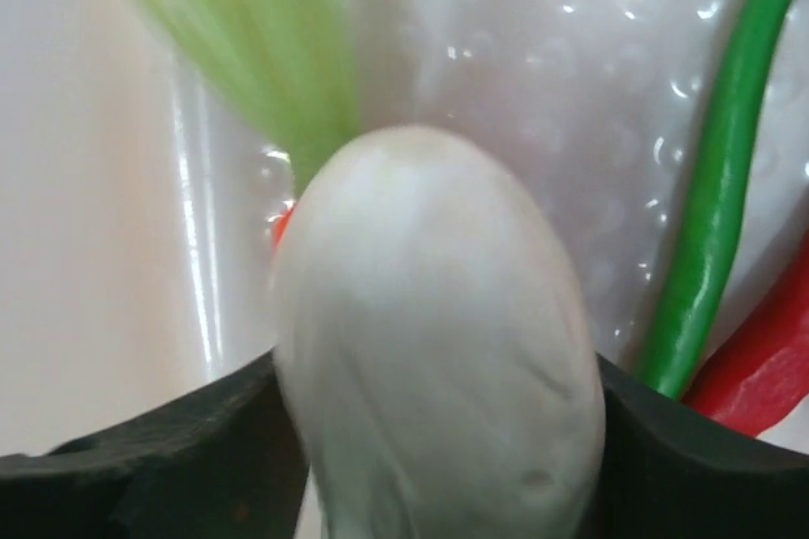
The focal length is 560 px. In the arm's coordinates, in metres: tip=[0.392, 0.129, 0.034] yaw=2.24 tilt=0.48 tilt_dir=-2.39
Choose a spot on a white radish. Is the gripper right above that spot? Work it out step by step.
White radish: at (436, 281)
Going straight down, the gripper lands at: (440, 343)
Gap right in the picture ~ 0.004 m
Gap up in the picture ~ 0.034 m
Picture right, in the arm's axes = (cos(yaw), sin(yaw)) = (cos(2.24), sin(2.24)) = (-0.620, 0.784)
Picture up, in the arm's axes = (-sin(yaw), cos(yaw)) = (-0.784, -0.620)
Move = gap right * picture right + gap up * picture up = 0.004 * (-0.620, 0.784) + 0.034 * (-0.784, -0.620) = (-0.029, -0.018) m
Target = tip + move = (0.392, 0.129) + (-0.029, -0.018) = (0.363, 0.111) m
Distance to move = sqrt((-0.029)**2 + (-0.018)**2) = 0.034 m
Lined up (within 0.02 m)? 0.034 >= 0.02, so no
